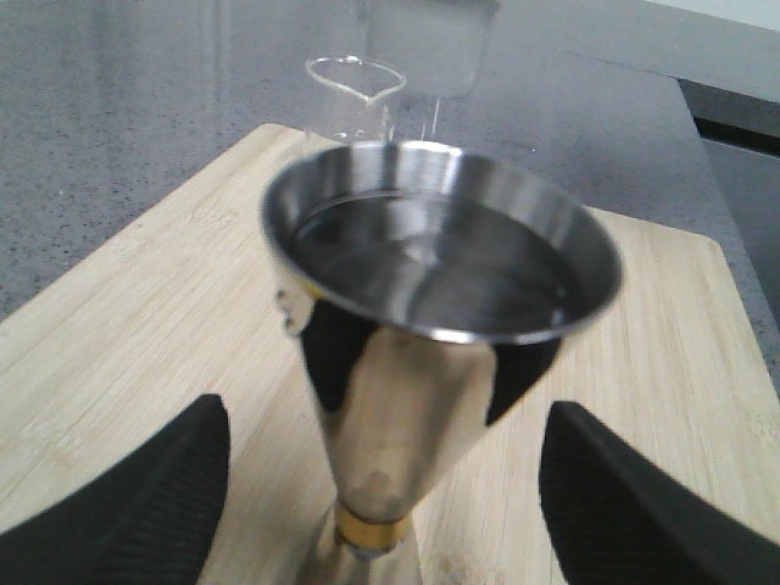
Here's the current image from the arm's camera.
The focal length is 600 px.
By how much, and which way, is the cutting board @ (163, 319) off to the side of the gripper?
I'd say 8.2 centimetres left.
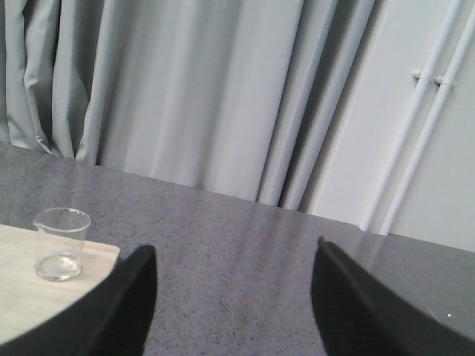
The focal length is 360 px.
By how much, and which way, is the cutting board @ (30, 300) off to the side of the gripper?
I'd say 19.1 centimetres left.
